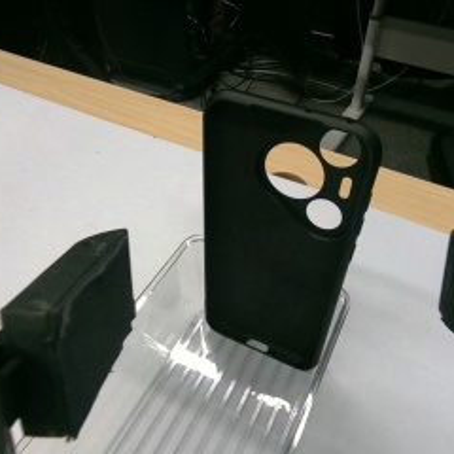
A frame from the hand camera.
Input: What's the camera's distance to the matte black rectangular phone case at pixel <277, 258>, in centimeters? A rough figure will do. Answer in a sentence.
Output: The matte black rectangular phone case at pixel <277, 258> sits 22 centimeters from the camera.
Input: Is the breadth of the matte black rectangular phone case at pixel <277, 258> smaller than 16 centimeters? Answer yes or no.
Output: Yes.
